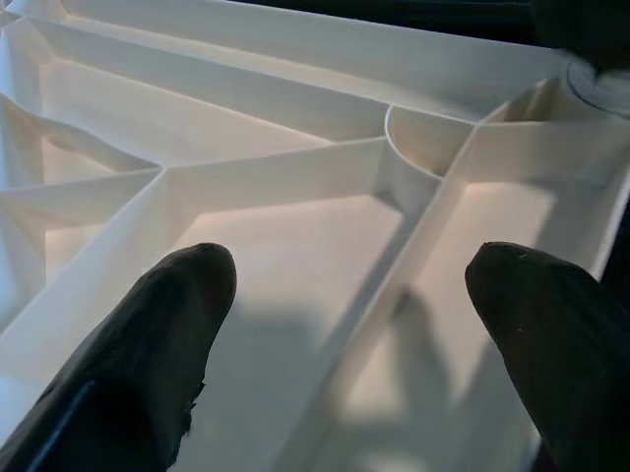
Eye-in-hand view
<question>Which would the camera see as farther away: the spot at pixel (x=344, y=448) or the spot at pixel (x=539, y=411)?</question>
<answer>Farther: the spot at pixel (x=344, y=448)</answer>
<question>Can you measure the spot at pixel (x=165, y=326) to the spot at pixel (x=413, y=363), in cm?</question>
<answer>Best guess: 8.8 cm.</answer>
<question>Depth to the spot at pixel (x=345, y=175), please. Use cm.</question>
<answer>That's 17.1 cm.</answer>
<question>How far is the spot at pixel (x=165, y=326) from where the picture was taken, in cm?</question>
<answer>Looks like 6.7 cm.</answer>
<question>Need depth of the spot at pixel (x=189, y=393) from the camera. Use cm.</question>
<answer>Somewhere near 7.7 cm.</answer>
